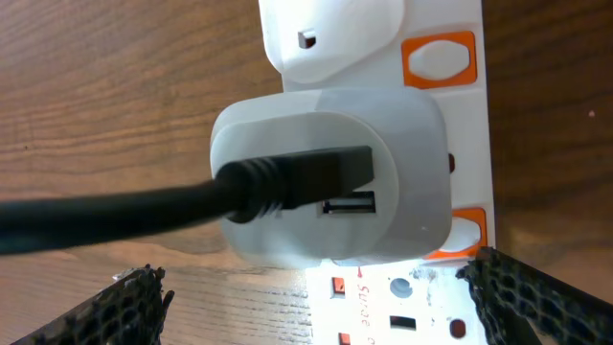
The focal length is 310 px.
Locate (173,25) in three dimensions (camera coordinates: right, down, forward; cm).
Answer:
(-6.8, -7.6, 16.2)

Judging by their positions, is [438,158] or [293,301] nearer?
[438,158]

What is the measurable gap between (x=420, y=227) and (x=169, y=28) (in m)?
0.161

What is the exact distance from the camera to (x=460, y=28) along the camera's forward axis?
0.091m

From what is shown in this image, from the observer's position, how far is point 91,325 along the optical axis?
67mm

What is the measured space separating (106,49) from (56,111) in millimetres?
68

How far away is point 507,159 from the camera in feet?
0.360

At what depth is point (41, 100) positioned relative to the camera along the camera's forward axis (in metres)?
0.218

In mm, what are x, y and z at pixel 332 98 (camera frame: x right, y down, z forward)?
(7, -18, 77)

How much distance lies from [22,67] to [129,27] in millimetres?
114

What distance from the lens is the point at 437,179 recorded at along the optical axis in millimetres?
70

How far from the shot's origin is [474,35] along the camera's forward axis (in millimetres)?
92

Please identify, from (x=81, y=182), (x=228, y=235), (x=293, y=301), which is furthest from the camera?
(x=81, y=182)

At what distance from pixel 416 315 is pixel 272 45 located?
10.5cm

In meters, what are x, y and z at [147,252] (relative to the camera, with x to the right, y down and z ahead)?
(-0.098, 0.051, 0.195)

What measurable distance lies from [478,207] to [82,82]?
0.758 ft

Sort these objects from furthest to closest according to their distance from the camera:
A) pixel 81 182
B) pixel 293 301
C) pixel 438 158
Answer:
pixel 81 182
pixel 293 301
pixel 438 158

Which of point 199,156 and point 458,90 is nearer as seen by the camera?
point 458,90

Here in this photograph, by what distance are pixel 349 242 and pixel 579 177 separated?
86 millimetres

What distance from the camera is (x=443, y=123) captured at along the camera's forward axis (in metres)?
0.073

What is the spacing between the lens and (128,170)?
7.54 inches

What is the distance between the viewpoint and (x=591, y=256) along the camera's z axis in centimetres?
10.4

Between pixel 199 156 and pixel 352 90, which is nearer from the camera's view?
pixel 352 90
